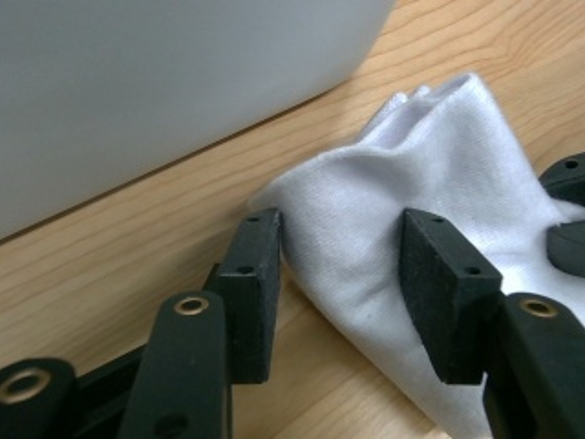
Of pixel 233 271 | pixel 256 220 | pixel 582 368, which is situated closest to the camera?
pixel 582 368

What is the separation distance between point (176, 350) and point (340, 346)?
0.369 feet

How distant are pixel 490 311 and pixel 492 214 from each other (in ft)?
0.302

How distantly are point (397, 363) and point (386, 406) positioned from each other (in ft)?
0.150

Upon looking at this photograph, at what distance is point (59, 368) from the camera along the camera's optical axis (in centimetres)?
6.1

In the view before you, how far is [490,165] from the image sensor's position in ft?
0.487

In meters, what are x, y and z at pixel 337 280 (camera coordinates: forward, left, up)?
(0.122, -0.014, -0.019)

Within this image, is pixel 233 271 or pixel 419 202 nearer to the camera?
pixel 233 271

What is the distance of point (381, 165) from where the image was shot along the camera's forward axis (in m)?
0.119

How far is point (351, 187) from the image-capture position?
120mm

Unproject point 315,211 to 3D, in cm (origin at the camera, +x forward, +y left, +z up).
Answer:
(11.6, -0.7, 0.2)

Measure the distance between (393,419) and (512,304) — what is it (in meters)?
0.111

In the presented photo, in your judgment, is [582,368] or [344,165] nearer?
[582,368]

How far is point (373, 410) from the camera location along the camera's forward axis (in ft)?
0.519

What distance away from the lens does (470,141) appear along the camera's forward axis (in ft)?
0.469

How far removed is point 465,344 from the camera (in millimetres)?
78

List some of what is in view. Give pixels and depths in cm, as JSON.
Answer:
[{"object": "sock", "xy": [426, 165], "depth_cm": 13.0}]

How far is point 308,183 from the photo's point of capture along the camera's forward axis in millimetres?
114
